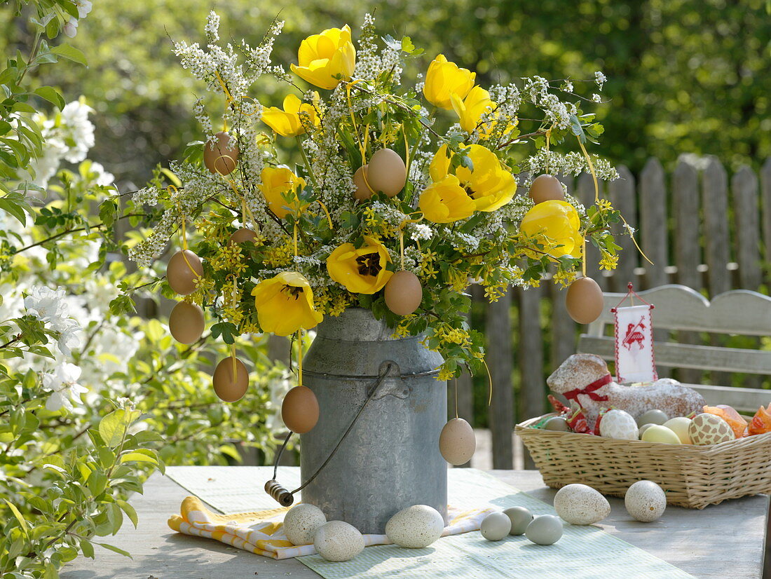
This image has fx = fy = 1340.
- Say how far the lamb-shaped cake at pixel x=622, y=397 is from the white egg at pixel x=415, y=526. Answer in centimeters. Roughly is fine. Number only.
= 42
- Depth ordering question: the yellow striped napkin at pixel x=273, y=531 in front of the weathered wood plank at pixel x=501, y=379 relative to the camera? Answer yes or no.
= Yes.
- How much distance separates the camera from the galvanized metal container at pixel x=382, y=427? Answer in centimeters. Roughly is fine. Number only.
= 157
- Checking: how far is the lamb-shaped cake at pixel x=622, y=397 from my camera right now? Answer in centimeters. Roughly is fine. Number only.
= 183
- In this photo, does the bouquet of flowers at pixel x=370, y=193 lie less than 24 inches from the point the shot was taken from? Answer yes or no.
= No.
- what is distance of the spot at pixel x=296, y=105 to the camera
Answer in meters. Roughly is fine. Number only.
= 1.59
